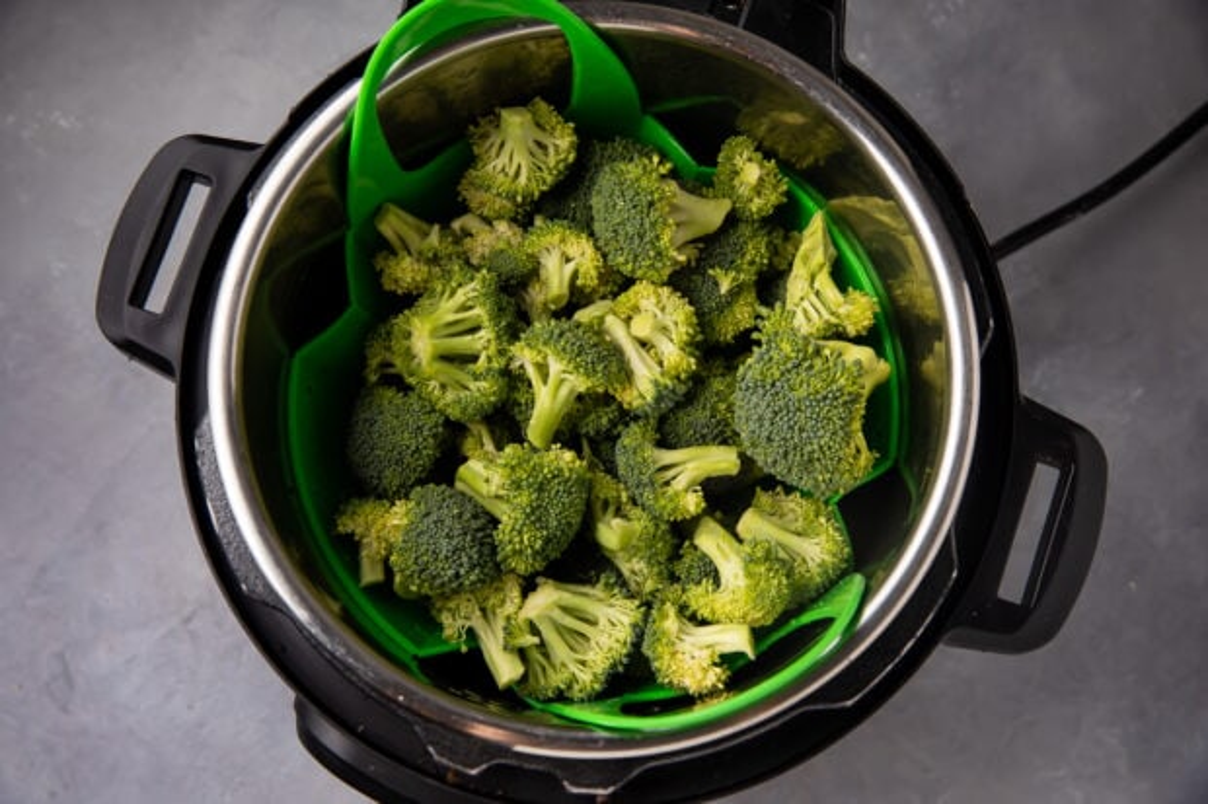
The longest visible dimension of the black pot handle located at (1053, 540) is 8 centimeters.
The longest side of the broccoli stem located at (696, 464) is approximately 3 centimeters.
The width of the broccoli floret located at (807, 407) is 5 centimeters.
